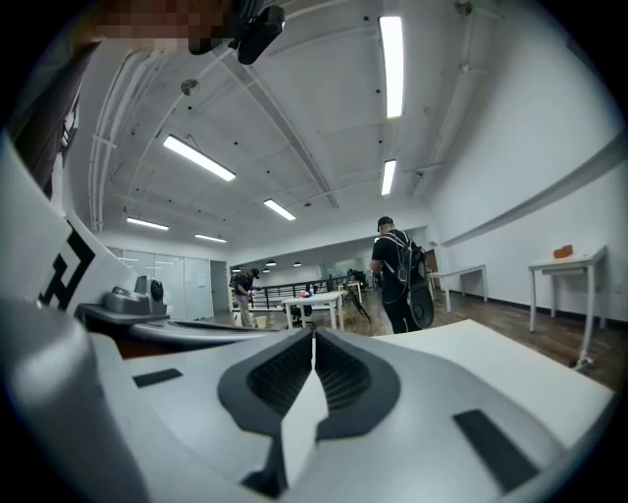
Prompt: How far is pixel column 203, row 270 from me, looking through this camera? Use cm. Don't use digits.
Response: four hundred eighty-two centimetres

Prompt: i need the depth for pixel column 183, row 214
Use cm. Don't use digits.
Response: three hundred sixty centimetres

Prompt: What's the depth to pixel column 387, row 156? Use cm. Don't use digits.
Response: two hundred sixty-five centimetres

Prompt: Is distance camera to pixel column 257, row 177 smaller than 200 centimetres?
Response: nope

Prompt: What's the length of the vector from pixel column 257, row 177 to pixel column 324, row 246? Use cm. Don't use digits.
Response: two hundred eighty-one centimetres

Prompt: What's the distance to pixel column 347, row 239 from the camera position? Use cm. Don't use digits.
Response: four hundred fifty-five centimetres

